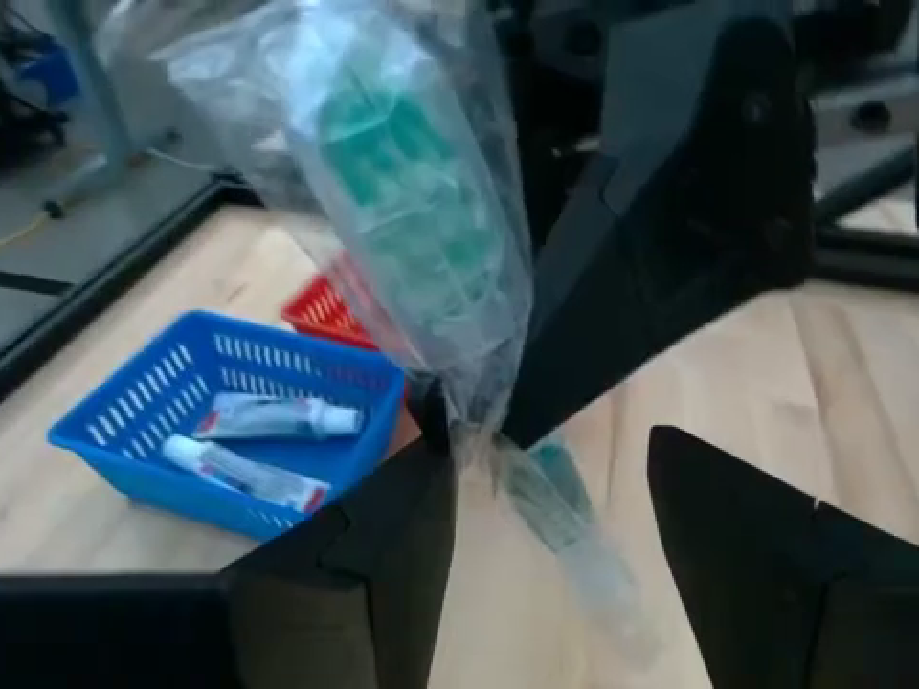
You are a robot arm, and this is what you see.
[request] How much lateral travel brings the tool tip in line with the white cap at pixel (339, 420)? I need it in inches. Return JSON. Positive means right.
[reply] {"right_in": -4.2}
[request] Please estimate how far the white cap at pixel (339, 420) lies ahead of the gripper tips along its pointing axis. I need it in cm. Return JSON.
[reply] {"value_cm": 23.3}
